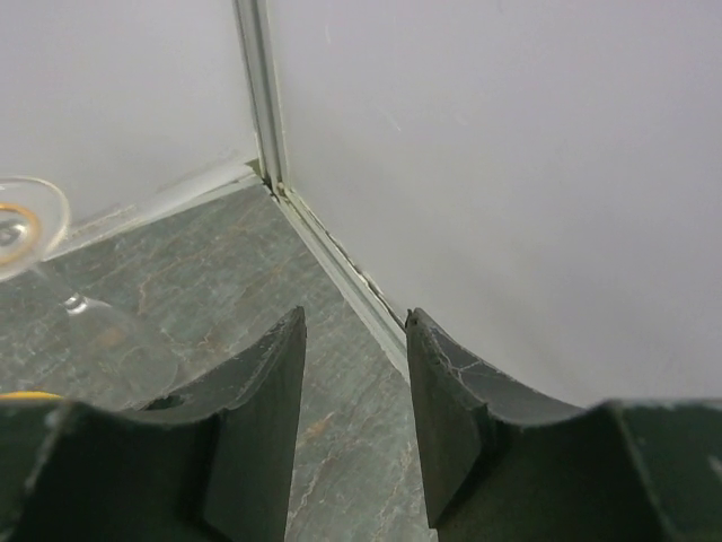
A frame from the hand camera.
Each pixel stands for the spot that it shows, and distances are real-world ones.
need distance the point at (173, 148) to the point at (439, 112)
A rough figure will do.
=> about 41 centimetres
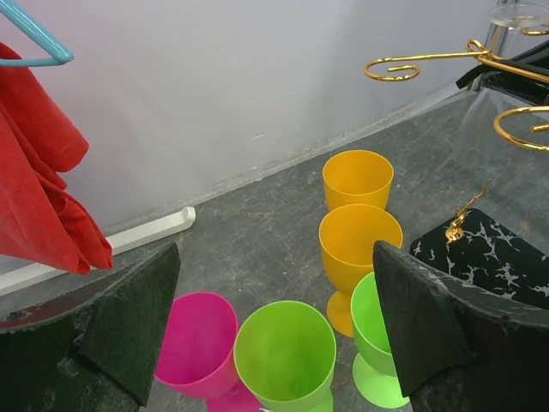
need distance the point at (299, 106) to the point at (117, 122)
A rough figure will do.
=> about 31 centimetres
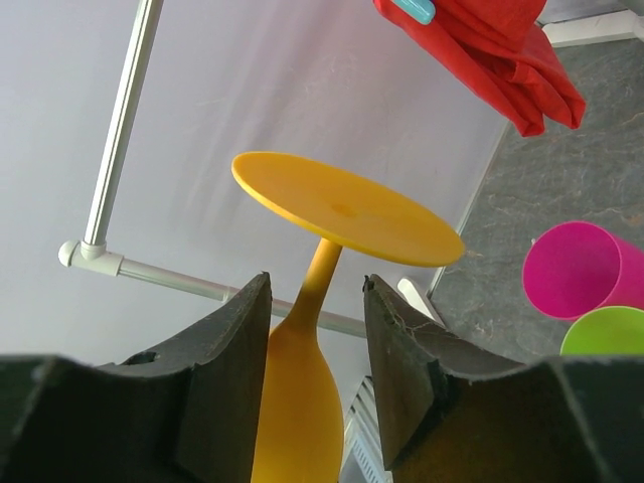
need distance the point at (13, 233) to the point at (619, 54)
A rough figure will do.
=> about 87 centimetres
